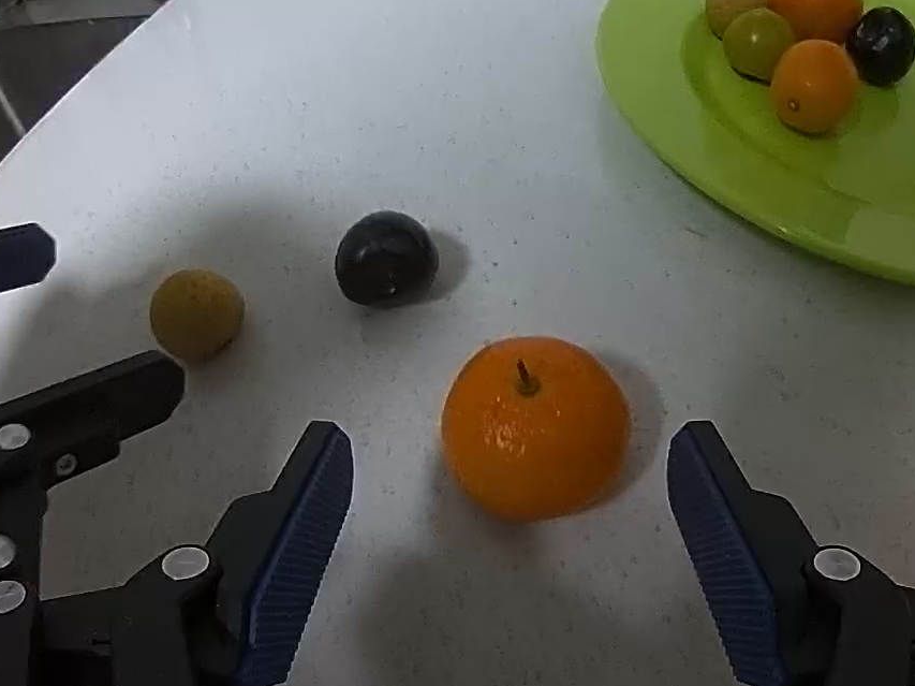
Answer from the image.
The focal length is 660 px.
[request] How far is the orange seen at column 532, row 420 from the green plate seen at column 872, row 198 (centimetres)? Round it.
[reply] 14
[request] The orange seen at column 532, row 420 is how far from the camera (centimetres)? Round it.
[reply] 12
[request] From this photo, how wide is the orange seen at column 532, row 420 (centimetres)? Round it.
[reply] 4
